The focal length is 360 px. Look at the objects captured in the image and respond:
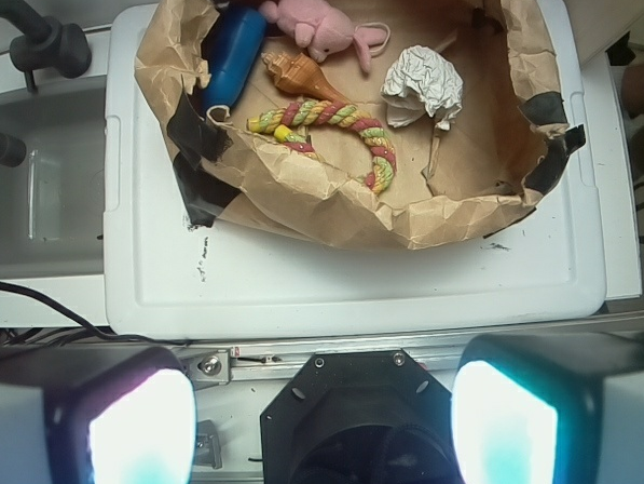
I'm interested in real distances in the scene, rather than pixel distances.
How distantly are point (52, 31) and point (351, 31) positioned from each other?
244 millimetres

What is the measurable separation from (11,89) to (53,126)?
6.5 cm

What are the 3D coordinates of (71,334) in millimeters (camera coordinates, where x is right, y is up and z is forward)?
(-216, -80, 289)

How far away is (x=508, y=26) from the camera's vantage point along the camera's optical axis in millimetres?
199

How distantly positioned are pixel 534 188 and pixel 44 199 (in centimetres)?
38.4

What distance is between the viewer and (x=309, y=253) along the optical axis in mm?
282

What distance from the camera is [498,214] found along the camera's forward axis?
0.190 meters

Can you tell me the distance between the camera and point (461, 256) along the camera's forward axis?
28.4 centimetres

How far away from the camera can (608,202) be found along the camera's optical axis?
29.4 centimetres

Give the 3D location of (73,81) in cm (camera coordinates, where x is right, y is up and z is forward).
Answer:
(-22.8, 14.8, 30.3)

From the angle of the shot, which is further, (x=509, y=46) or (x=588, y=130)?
(x=588, y=130)

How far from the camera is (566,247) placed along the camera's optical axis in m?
0.287

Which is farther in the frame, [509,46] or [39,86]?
[39,86]

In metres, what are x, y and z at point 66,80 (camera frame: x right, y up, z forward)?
(-0.236, 0.149, 0.303)

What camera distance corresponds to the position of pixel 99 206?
0.300 meters

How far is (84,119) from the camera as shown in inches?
11.97

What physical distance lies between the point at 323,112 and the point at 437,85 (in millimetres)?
87

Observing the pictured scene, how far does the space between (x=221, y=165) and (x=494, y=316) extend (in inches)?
9.21

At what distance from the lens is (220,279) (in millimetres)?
280

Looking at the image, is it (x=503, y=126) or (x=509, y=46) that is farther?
(x=503, y=126)

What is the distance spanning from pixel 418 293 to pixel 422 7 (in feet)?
0.789
